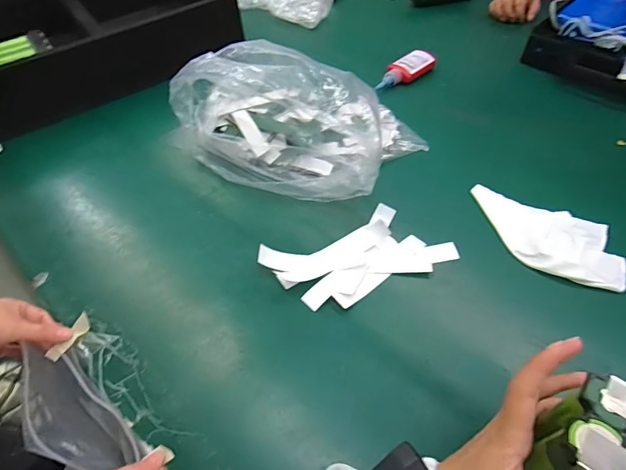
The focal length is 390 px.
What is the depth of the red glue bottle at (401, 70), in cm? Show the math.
Edges: (374, 89), (432, 54)
Actual span ≈ 13.2 cm
Span in the image = sqrt((432 - 374)^2 + (89 - 54)^2) = 68 px
Depth = focal length * actual span / span in the image = 390 * 13.2 / 68 = 75.7 cm
